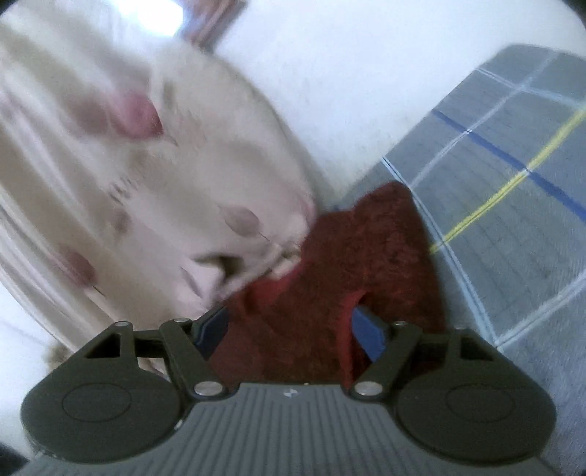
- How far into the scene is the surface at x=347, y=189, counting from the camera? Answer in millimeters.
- 416 millimeters or so.
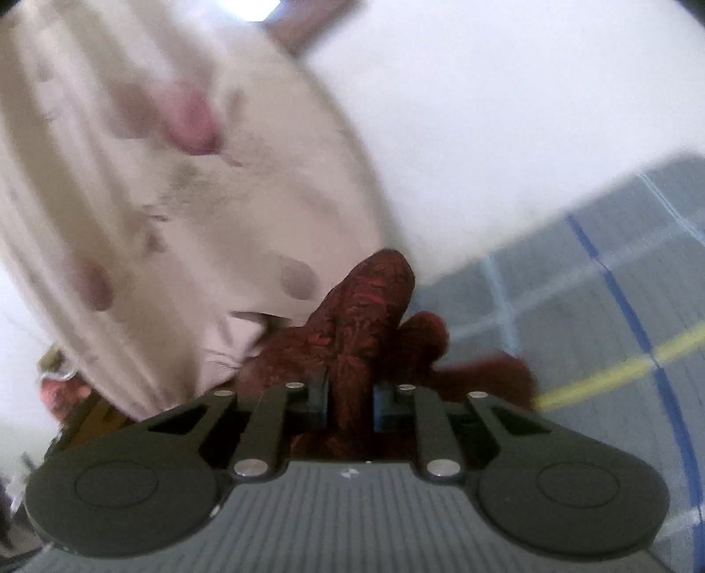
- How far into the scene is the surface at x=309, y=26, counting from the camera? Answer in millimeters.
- 259 millimeters or so.
